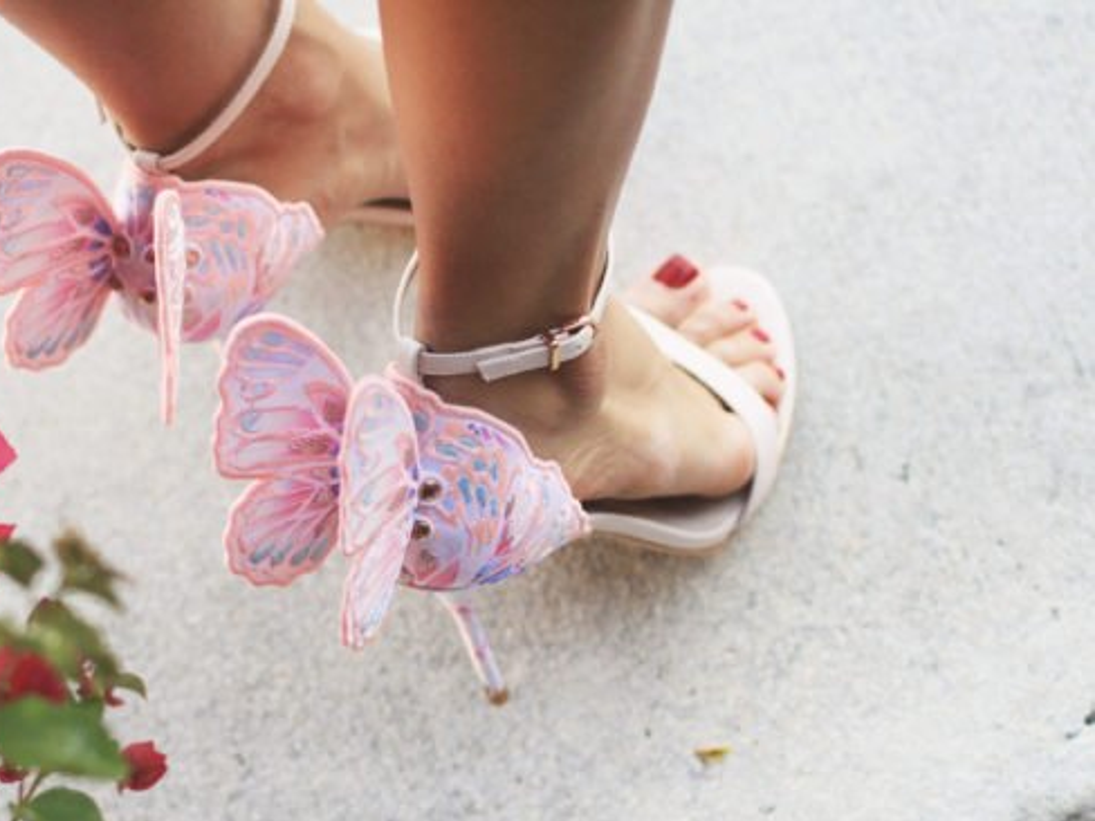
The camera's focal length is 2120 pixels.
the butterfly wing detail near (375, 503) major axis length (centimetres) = 10.0
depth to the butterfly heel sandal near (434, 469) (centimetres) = 83.1
